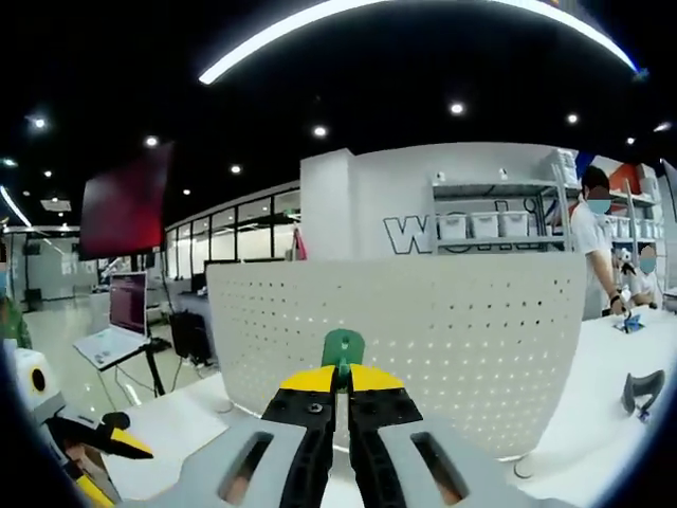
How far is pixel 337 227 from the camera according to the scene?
2.70 meters

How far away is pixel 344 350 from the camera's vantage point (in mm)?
128

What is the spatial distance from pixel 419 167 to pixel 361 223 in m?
1.06

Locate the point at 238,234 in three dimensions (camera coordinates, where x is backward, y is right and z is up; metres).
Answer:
(-4.351, -2.195, 0.584)

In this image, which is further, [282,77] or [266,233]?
[266,233]

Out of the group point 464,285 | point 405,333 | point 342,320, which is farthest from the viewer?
point 342,320

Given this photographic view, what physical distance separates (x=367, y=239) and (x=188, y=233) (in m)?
4.86

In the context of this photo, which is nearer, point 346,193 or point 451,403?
point 451,403

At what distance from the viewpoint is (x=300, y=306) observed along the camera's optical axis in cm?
34.4

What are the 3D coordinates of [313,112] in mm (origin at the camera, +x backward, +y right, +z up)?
(-2344, -361, 1879)

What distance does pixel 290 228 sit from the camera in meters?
3.79

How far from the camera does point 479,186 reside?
183.5cm

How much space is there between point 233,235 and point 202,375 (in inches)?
129.70

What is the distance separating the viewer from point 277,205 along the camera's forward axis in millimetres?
3897

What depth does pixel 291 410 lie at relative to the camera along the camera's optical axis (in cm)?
6.3

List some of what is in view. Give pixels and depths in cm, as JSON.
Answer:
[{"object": "green hook assembly", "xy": [341, 347], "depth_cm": 12.9}, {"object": "white perforated mounting plate", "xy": [423, 340], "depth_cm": 26.9}]

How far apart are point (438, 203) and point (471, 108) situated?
1368 millimetres

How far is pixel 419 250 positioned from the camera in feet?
8.53
